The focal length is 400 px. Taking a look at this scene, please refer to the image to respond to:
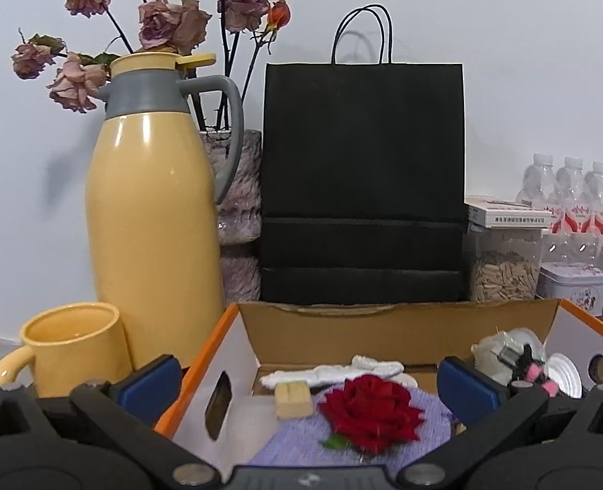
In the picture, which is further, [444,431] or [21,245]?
[21,245]

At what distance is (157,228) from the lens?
13.46 inches

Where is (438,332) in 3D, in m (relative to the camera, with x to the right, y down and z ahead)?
(0.130, 0.082, 0.349)

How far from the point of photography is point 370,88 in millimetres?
459

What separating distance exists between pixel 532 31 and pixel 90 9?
67.3cm

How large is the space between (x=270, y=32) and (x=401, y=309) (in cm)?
29.4

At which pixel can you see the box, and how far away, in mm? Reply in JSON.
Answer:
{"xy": [405, 323], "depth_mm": 349}

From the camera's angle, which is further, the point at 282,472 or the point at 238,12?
the point at 238,12

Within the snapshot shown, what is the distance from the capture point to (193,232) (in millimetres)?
365

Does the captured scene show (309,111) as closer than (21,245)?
Yes

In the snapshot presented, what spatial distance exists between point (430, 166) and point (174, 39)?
0.338 metres

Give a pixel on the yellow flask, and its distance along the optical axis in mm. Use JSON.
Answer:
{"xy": [153, 223], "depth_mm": 340}

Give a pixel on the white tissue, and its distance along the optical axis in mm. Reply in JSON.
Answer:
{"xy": [331, 370], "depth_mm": 308}

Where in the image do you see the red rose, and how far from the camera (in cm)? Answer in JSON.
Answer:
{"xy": [373, 410], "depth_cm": 20.4}

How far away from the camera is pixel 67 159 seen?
0.624 m

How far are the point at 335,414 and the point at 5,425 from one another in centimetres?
17.5

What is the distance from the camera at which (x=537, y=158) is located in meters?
0.522

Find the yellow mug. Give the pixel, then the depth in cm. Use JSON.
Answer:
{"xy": [71, 349], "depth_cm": 25.8}

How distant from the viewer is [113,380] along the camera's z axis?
0.952ft

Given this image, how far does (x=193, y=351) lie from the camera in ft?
1.218

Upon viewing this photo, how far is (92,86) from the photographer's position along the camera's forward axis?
0.380 metres

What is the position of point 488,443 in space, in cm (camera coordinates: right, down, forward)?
(3.8, 3.9, 6.5)

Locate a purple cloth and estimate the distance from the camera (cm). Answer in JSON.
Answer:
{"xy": [295, 444], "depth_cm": 19.5}
